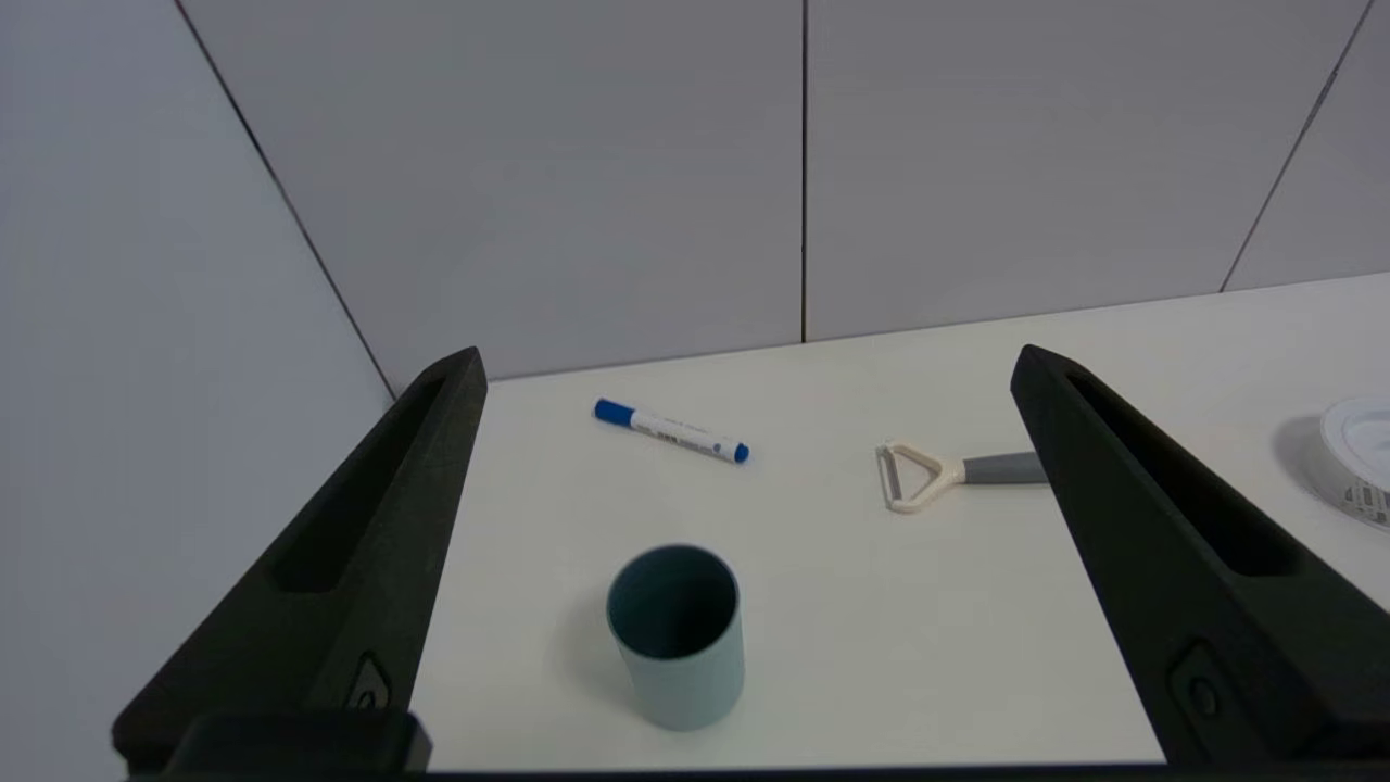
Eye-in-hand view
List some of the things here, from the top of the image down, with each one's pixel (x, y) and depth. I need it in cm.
1. blue whiteboard marker: [673, 431], 58.7 cm
2. vegetable peeler: [1024, 467], 52.0 cm
3. teal cup: [673, 617], 44.0 cm

